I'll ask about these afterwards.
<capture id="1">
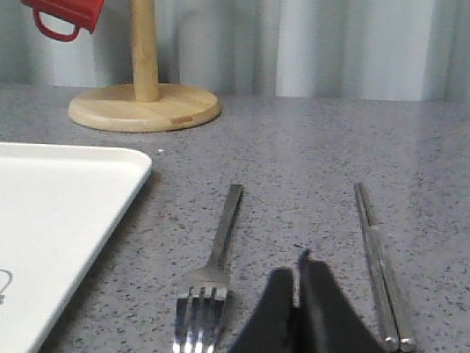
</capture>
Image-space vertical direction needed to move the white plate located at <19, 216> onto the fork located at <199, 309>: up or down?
down
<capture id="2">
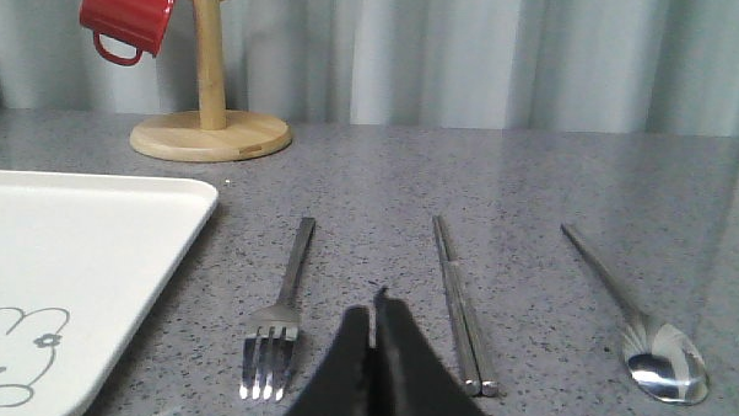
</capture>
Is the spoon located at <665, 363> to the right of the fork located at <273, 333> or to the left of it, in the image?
right
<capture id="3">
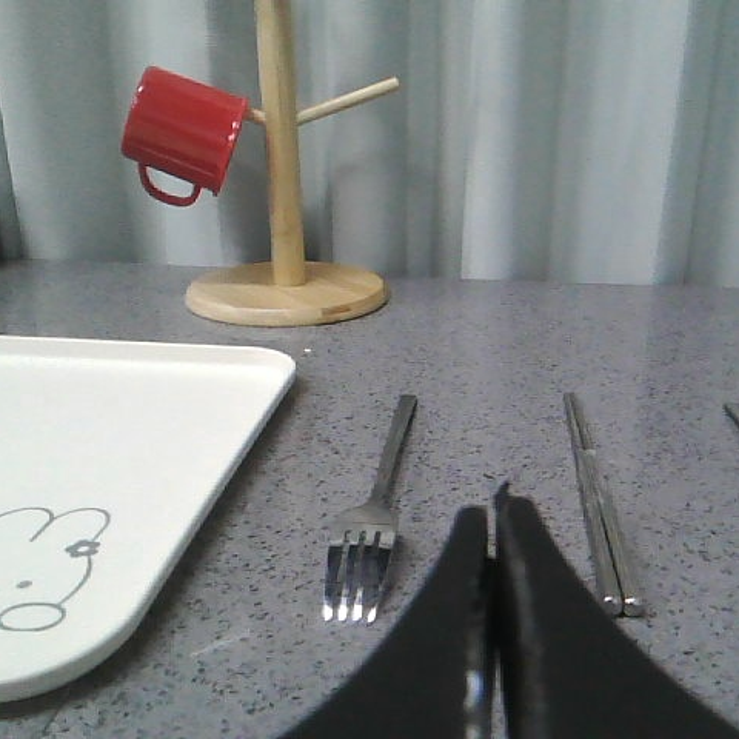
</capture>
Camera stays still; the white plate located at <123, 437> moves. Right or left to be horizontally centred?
right
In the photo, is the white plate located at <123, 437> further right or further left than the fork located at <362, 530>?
left
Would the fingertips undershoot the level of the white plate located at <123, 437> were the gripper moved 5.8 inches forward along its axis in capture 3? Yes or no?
yes
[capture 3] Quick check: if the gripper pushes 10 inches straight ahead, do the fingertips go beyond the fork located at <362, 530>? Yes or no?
yes
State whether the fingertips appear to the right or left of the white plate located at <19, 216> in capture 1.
right
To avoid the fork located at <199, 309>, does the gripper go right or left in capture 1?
right
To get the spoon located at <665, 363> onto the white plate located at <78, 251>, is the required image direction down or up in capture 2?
up
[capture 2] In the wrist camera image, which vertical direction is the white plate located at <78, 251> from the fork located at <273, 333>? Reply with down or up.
up
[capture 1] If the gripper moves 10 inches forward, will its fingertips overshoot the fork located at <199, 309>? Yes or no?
yes
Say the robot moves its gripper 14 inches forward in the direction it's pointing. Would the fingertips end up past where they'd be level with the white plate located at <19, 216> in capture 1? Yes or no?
yes
